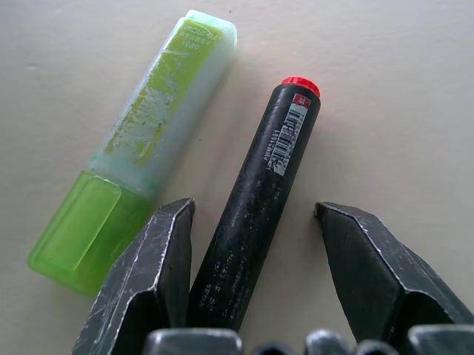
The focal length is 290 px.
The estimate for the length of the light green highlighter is 10.7 centimetres.
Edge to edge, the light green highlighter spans 2.3 centimetres.
